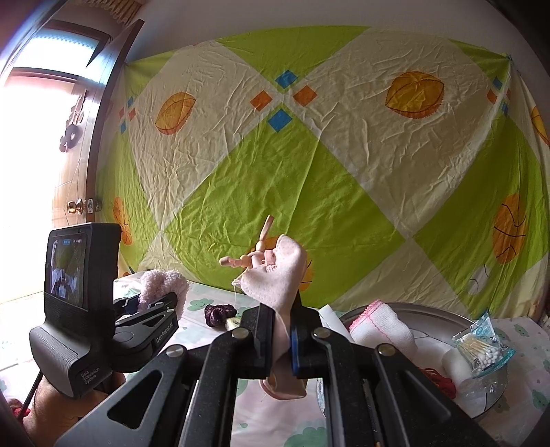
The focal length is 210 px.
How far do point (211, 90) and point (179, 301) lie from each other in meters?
0.458

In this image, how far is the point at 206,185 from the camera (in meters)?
0.430

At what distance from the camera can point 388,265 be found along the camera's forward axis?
369 millimetres

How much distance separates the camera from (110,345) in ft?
0.301

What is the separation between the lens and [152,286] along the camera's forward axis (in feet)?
0.697

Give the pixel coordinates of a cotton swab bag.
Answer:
(481,347)

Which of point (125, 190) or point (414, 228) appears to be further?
point (125, 190)

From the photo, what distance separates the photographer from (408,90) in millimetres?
279

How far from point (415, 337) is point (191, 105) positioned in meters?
0.694

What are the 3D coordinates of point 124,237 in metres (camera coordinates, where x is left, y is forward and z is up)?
(0.533, 0.598, -0.002)

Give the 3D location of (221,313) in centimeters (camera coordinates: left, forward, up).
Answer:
(9.6, 33.7, -13.1)

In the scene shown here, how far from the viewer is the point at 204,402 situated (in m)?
0.041

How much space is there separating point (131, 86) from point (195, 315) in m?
0.808

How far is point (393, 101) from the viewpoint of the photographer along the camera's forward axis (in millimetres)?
294

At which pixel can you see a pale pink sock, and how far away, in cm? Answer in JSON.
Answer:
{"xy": [278, 275], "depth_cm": 10.9}

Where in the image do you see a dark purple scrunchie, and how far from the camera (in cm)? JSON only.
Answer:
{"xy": [220, 313], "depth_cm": 33.7}

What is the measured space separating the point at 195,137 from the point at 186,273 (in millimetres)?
342

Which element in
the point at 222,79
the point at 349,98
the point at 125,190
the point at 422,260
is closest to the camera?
the point at 349,98

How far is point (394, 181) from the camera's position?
12.71 inches

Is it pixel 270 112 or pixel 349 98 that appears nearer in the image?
pixel 349 98
